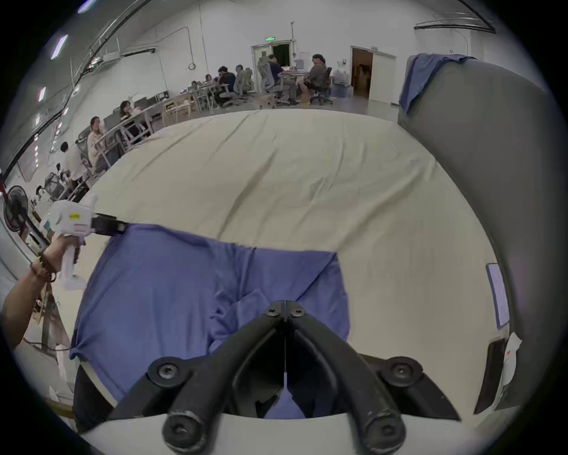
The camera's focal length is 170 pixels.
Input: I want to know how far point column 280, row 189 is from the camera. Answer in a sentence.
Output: The camera is 14.8 in from point column 280, row 189.
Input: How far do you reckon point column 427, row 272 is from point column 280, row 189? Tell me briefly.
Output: Somewhere around 13.7 in.
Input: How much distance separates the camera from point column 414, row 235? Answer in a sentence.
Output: It's roughly 10.8 in from the lens.
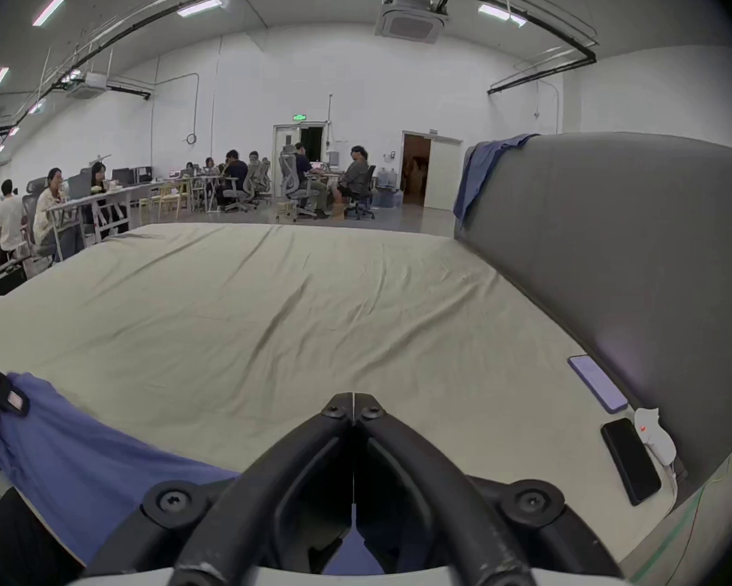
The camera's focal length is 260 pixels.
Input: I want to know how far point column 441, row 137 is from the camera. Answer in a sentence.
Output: The camera is 241.2 in from point column 441, row 137.
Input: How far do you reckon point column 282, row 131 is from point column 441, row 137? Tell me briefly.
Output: Somewhere around 172.3 in.
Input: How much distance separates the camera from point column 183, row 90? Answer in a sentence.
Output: It's roughly 191.0 in from the lens.
